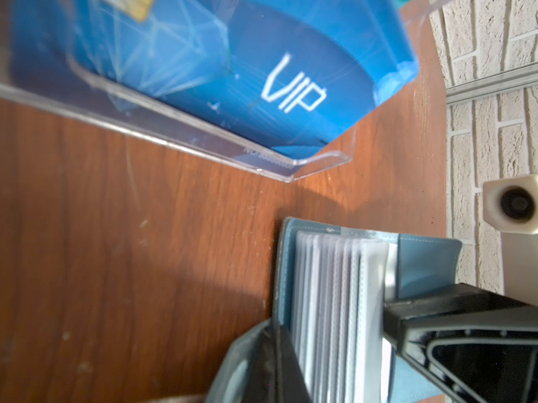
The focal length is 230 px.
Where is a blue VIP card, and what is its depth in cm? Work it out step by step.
Position in the image: (278, 63)
Edges: (17, 73), (416, 73)
Span in pixels = 416 - 17 = 399 px
True span ≈ 9.9 cm
Depth = focal length × true span / span in pixels = 230 × 9.9 / 399 = 5.7 cm
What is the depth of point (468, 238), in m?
0.566
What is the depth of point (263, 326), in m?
0.094
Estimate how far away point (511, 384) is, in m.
0.116
